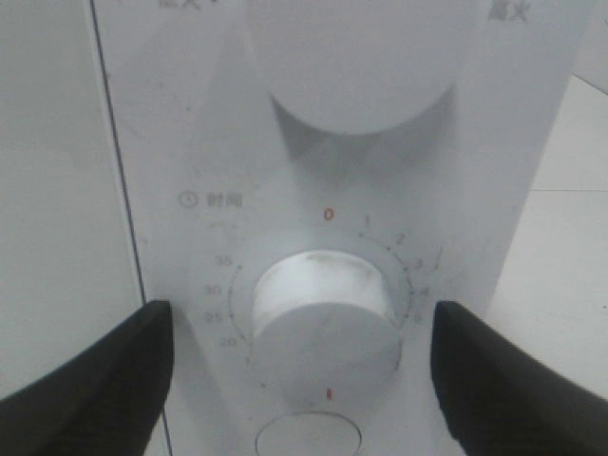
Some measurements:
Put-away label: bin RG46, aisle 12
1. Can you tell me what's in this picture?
It shows a close-up of a pale appliance control panel with round knobs and printed markings, with two dark gripper fingers at the bottom edges.
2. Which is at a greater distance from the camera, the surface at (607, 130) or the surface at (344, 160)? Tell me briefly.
Farther: the surface at (607, 130)
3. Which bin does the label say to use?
Bin RG46
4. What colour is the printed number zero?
The zero is red.
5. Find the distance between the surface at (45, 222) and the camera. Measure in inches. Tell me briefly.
4.4 inches.
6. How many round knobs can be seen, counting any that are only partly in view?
There are two round knobs.
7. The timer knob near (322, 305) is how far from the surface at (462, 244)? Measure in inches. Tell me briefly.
Somewhere around 1.6 inches.
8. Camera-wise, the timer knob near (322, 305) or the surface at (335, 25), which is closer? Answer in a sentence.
It's the surface at (335, 25).
